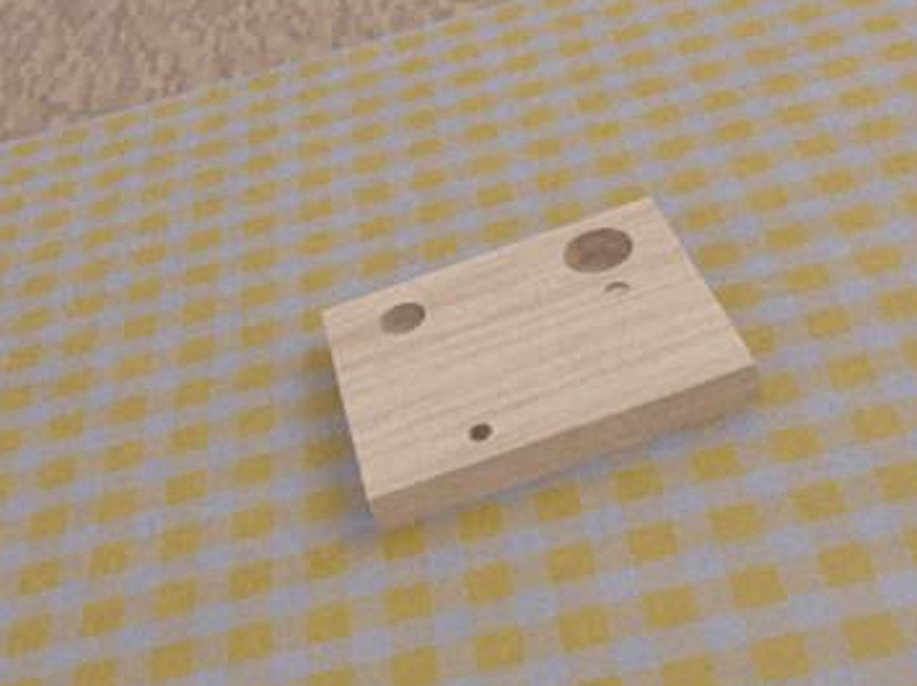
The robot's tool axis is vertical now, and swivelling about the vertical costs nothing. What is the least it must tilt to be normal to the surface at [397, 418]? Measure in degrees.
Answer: 0
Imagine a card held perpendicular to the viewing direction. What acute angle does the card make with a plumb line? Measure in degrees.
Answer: 39
